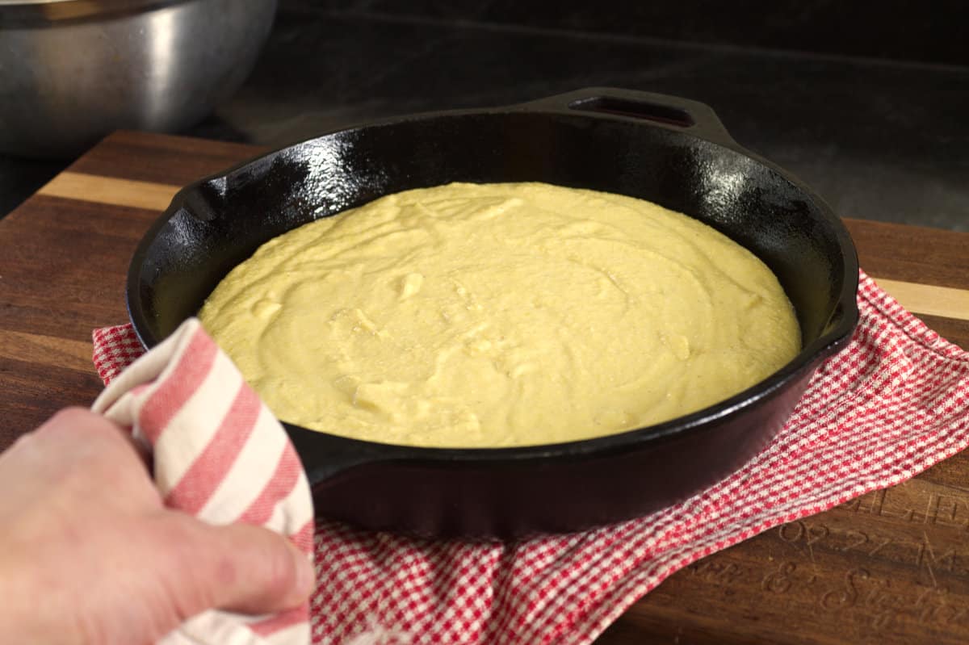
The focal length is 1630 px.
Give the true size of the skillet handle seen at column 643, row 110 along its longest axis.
I'd put the skillet handle seen at column 643, row 110 at 10.3 cm.
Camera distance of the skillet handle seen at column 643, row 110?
78.2 cm, roughly.
